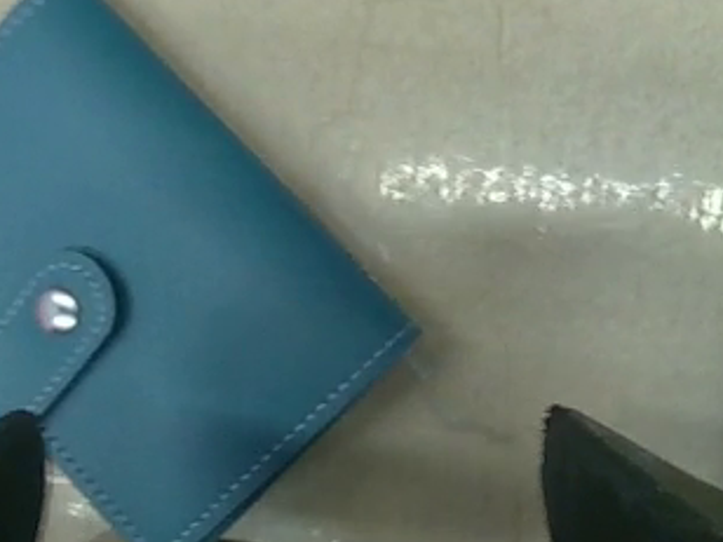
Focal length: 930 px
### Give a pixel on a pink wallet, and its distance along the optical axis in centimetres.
I can't find the pink wallet in this picture.

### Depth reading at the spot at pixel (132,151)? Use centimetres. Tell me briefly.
About 18.3 cm.

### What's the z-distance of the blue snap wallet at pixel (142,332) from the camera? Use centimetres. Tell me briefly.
18.3 cm.

